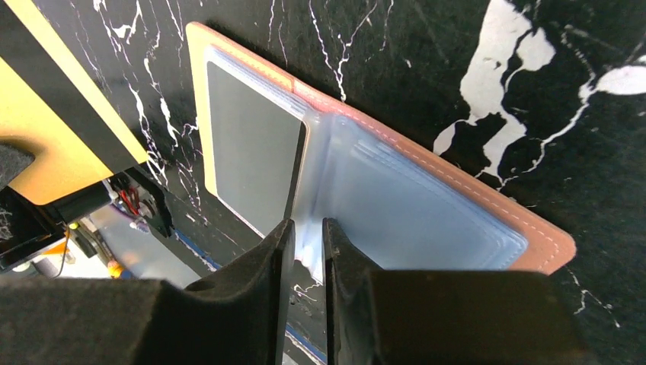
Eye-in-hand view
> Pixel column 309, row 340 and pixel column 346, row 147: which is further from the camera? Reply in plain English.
Pixel column 309, row 340 is more distant.
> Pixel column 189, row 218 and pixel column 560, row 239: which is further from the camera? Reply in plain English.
Pixel column 189, row 218 is more distant.
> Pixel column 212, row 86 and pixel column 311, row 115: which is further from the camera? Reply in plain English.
Pixel column 212, row 86 is more distant.
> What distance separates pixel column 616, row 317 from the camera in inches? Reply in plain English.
The depth is 3.8 inches.
